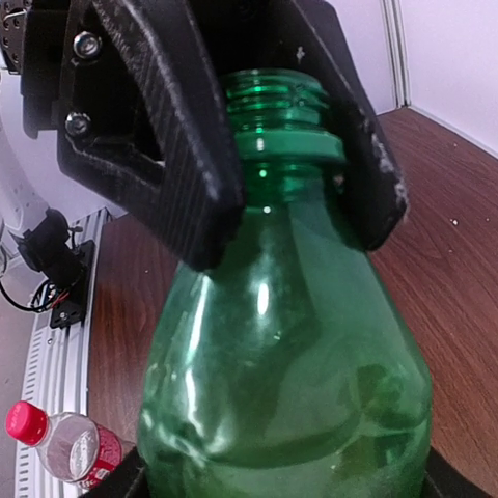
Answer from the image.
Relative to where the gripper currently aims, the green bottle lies 0 mm to the right and 49 mm up.
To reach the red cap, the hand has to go left.
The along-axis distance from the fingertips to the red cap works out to 54 mm.
